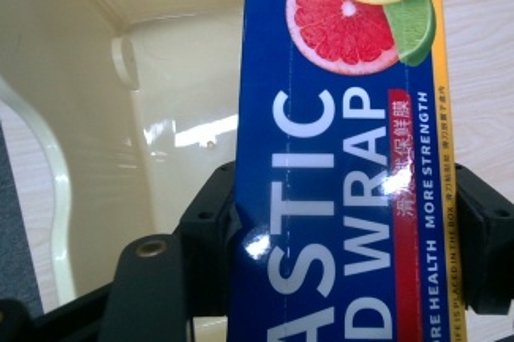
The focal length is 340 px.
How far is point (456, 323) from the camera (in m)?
0.077
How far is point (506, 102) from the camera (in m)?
0.421
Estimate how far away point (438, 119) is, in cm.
8.6
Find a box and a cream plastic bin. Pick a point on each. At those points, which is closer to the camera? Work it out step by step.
Box: pixel (348, 271), depth: about 7.8 cm
Cream plastic bin: pixel (106, 46), depth: about 31.0 cm
Depths: 7.8 < 31.0
Closer: box
